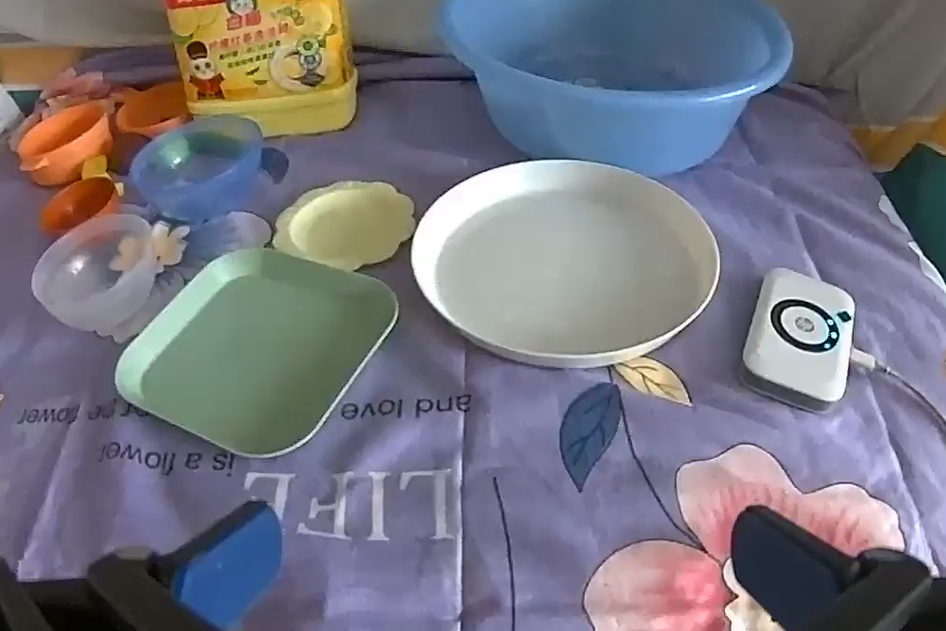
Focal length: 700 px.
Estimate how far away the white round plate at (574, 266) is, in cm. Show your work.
Real size ~ 18.8 cm
Edges: (412, 263), (718, 263)
Apparent size = 718 - 412 = 306 px
Depth = focal length * real size / apparent size = 700 * 18.8 / 306 = 43.0 cm
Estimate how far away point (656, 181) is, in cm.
50.1
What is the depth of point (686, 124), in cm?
45.0
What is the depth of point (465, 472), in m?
0.337
